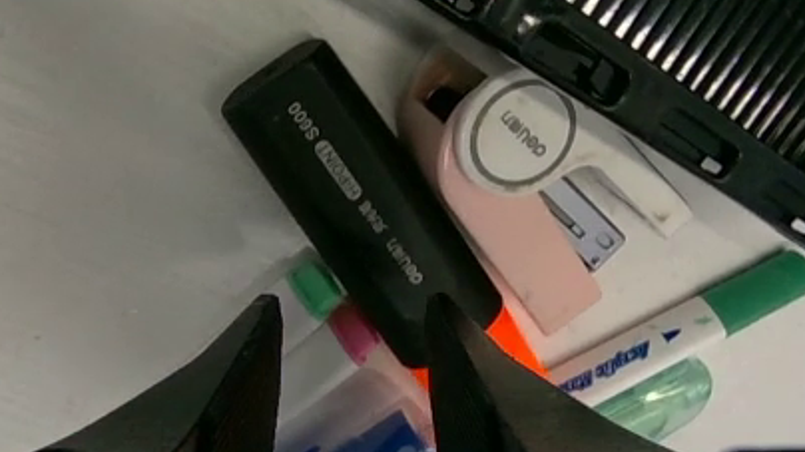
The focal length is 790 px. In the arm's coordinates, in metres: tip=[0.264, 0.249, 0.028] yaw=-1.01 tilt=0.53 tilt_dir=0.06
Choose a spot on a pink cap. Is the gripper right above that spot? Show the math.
Pink cap: at (347, 323)
Spot straight below the gripper: (337, 270)
Error right in the picture ≈ 0.003 m
Error up in the picture ≈ -0.016 m
Picture right, in the arm's axes = (cos(yaw), sin(yaw)) = (cos(-1.01), sin(-1.01)) = (0.532, -0.847)
Picture up, in the arm's axes = (-sin(yaw), cos(yaw)) = (0.847, 0.532)
Move = error right · picture right + error up · picture up = 0.003 · (0.532, -0.847) + (-0.016) · (0.847, 0.532) = (-0.012, -0.011) m
Goal = tip + move = (0.264, 0.249) + (-0.012, -0.011) = (0.252, 0.238) m
Distance to move = √((-0.012)² + (-0.011)²) = 0.016 m
Lined up (within 0.02 m)? 0.016 < 0.02, so yes
